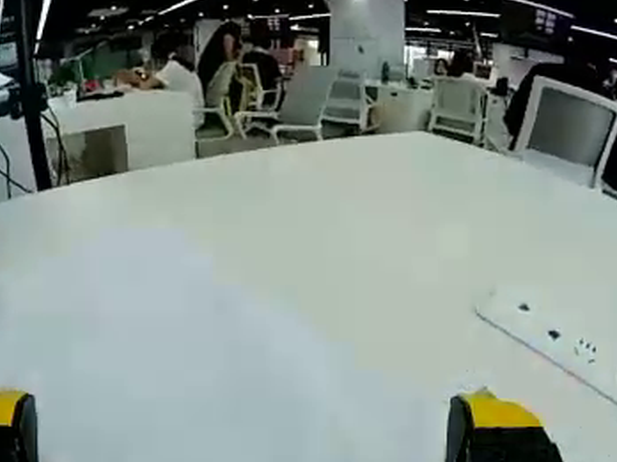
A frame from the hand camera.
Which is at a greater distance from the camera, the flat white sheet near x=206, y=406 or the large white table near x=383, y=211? The large white table
